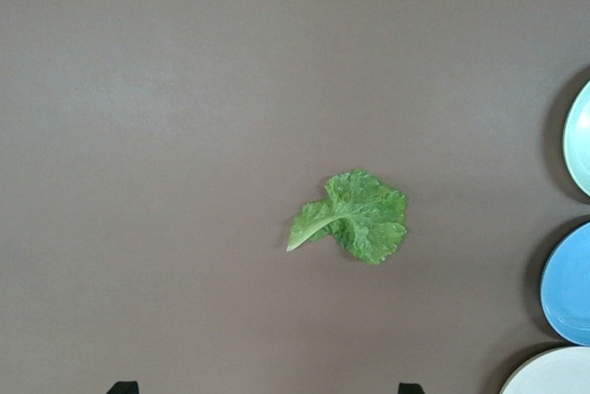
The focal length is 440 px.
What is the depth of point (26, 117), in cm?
57.0
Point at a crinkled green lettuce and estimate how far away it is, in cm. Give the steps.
Position in the image: (361, 212)
Endpoints: (301, 206), (404, 222)
Size in pixels = sqrt((404 - 301)**2 + (222 - 206)**2) = 104 px
Physical size ~ 14.2 cm
Distance = focal length * physical size / size in pixels = 440 * 14.2 / 104 = 60.1 cm
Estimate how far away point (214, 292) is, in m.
0.633
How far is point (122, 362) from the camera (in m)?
0.656
